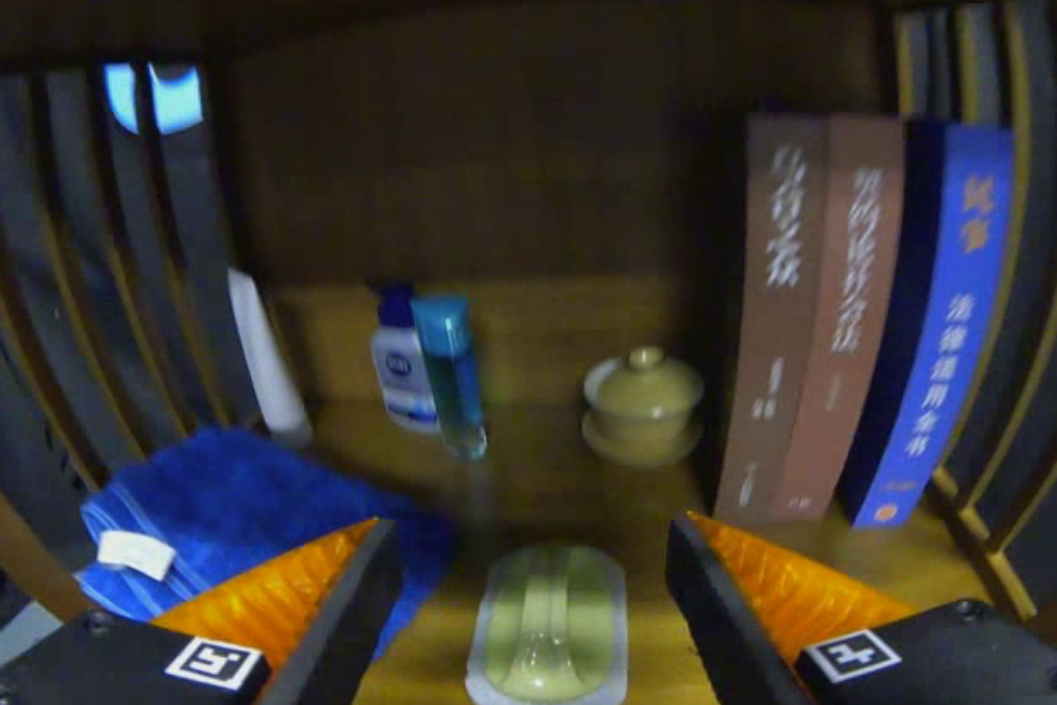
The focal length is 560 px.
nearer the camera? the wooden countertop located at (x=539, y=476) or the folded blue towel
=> folded blue towel
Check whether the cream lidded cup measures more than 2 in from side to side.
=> yes
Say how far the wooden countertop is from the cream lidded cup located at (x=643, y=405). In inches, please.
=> 3.7
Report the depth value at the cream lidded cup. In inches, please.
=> 13.6
